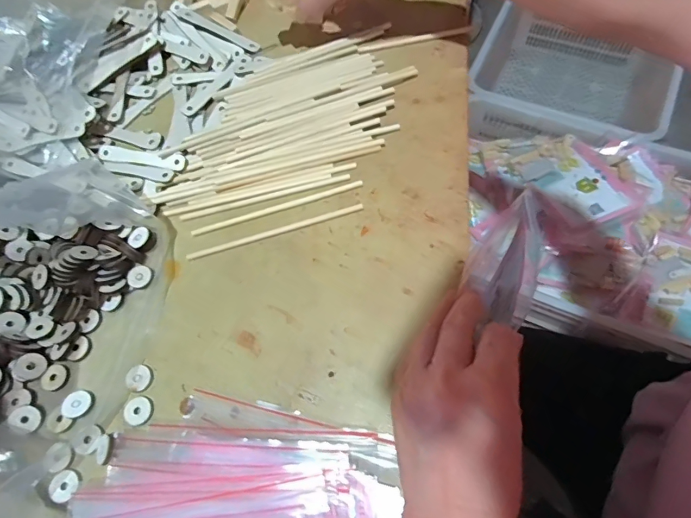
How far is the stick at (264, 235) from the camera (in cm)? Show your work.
Edge pixels: (186, 258), (363, 206)
Actual span ≈ 15.1 cm
Span in pixels = √((363 - 186)² + (258 - 206)²) = 184 px
Focal length ≈ 430 px
Depth = focal length × actual span / span in pixels = 430 × 15.1 / 184 = 35.3 cm
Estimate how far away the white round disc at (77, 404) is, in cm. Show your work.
Edge pixels: (61, 404), (93, 404)
Actual span ≈ 2.3 cm
Span in pixels = 93 - 61 = 32 px
Depth = focal length × actual span / span in pixels = 430 × 2.3 / 32 = 30.9 cm
